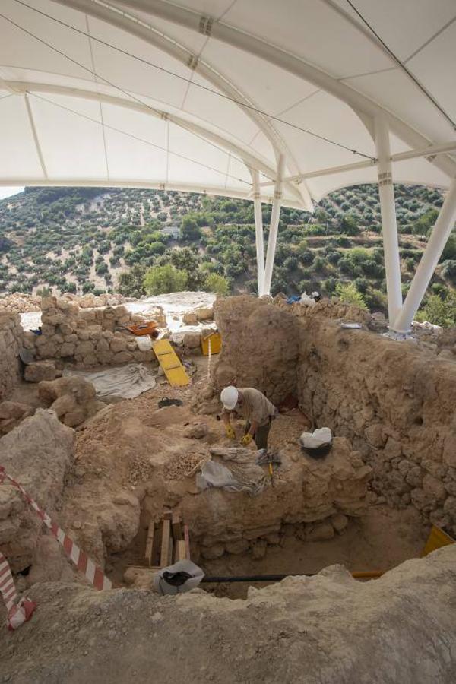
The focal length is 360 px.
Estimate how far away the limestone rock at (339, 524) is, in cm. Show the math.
Edges: (339, 513), (339, 534)
Real size ≈ 30.1 cm
Size in pixels = 534 - 513 = 21 px
Distance = focal length * real size / size in pixels = 360 * 30.1 / 21 = 516.0 cm
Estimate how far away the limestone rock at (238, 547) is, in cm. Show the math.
Edges: (225, 549), (248, 545)
Real size ≈ 32.6 cm
Size in pixels = sqrt((248 - 225)^2 + (549 - 545)^2) = 23 px
Distance = focal length * real size / size in pixels = 360 * 32.6 / 23 = 510.3 cm
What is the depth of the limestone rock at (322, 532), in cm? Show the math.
Edges: (306, 537), (334, 530)
Real size ≈ 41.1 cm
Size in pixels = sqrt((334 - 306)^2 + (537 - 530)^2) = 29 px
Distance = focal length * real size / size in pixels = 360 * 41.1 / 29 = 510.2 cm
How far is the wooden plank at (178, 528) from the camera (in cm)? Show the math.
Edges: (175, 511), (175, 542)
Real size ≈ 38.2 cm
Size in pixels = 542 - 511 = 31 px
Distance = focal length * real size / size in pixels = 360 * 38.2 / 31 = 443.6 cm
